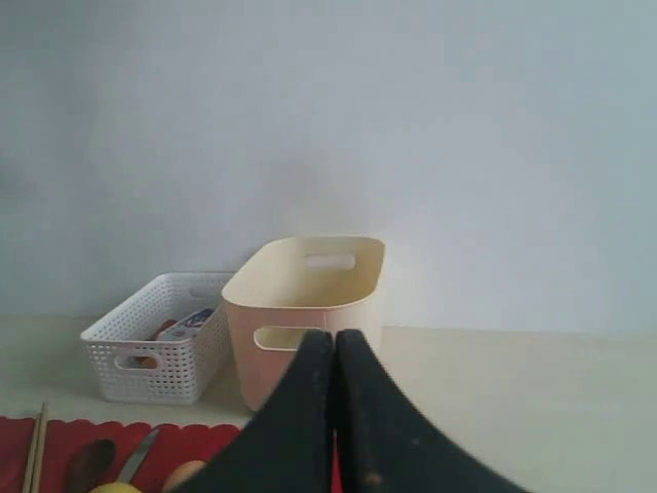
- Looking at this photo, what's the depth of the cream bin at column 304, row 308?
- Approx. 516 millimetres
- Looking at this photo, what's the depth of the point at column 150, row 313?
- Approx. 754 millimetres
- Looking at this photo, what's the depth of the point at column 586, row 130?
- Approx. 627 millimetres
- Looking at this photo, what's the depth of the point at column 131, row 272?
- Approx. 837 millimetres
- Looking at this photo, what's the depth of the point at column 502, row 373?
- Approx. 633 millimetres
- Looking at this photo, what's the depth of the point at column 141, row 389?
- Approx. 616 millimetres
- Does the point at column 37, row 234 sit beyond the 1300 millimetres mark from the camera? Write 1 for yes and 0 for no.
- 0
- How far from the camera would you say the point at column 351, row 287 is?
- Approx. 746 millimetres
